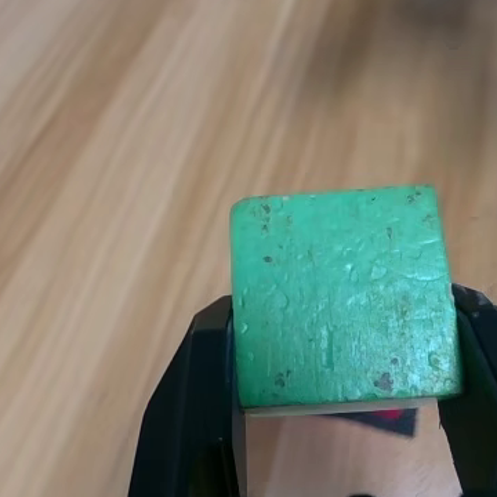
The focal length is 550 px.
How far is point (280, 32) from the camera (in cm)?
32.5
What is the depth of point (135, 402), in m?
0.22
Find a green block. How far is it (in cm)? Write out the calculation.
Pixel: (344, 296)
Edge pixels: (232, 314), (453, 299)
Apparent size = sqrt((453 - 232)^2 + (314 - 299)^2) = 222 px
Real size: about 4.1 cm
Distance from the camera = focal length * real size / apparent size = 550 * 4.1 / 222 = 10.2 cm
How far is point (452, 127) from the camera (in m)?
0.28
